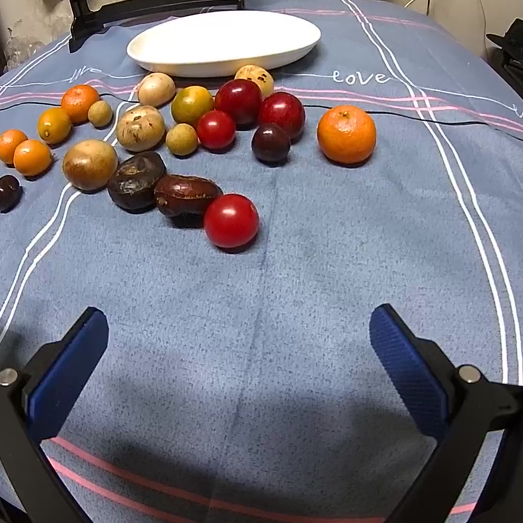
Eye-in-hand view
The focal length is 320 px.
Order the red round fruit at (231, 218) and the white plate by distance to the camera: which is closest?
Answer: red round fruit
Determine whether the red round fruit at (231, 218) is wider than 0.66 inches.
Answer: yes
